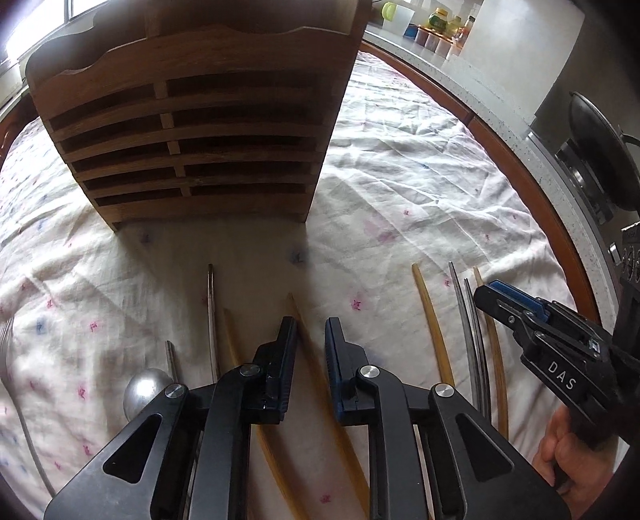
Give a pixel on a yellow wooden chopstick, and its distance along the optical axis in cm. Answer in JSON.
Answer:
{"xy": [307, 344], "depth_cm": 12.4}

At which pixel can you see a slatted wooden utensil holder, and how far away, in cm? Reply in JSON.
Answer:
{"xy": [192, 131], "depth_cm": 8.8}

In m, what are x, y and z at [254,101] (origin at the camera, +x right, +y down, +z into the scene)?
(-0.021, -0.064, 0.081)

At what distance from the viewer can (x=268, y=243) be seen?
5.81 inches

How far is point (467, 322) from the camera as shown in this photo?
0.145 metres

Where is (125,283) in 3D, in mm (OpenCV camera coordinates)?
(-109, 12, 119)

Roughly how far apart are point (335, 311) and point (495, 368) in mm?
134

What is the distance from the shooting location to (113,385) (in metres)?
0.090

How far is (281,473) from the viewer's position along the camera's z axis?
0.294 feet

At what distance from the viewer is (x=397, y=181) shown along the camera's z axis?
0.644ft

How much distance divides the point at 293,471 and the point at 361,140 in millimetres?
262

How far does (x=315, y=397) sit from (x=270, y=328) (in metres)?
0.043

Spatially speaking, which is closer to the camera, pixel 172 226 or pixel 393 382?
pixel 393 382

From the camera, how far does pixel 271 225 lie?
0.154m

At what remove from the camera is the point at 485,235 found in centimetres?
18.8

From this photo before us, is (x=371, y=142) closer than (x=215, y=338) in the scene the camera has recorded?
No

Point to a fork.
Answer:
(6, 332)

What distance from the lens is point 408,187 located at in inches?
7.68

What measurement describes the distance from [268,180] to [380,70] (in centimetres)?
42.1

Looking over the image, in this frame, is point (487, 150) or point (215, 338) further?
point (487, 150)

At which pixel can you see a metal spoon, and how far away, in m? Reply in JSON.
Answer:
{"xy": [145, 390], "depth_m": 0.092}
